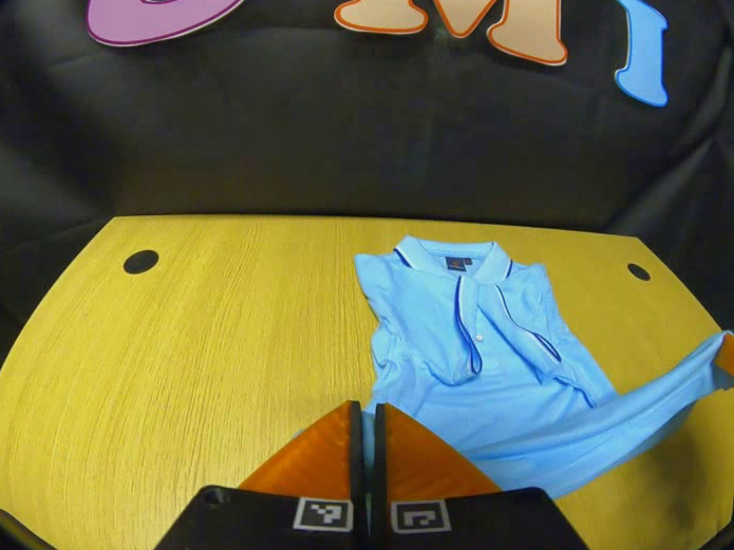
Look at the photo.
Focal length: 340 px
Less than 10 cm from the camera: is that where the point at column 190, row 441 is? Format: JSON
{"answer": false}
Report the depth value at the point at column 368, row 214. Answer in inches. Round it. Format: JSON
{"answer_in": 21}
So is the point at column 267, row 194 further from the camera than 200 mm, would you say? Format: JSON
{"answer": true}
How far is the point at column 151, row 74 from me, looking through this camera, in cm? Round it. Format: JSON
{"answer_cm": 30}
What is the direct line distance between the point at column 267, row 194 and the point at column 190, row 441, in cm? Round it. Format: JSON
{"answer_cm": 39}
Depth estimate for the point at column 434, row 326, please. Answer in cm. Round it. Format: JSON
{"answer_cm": 34}
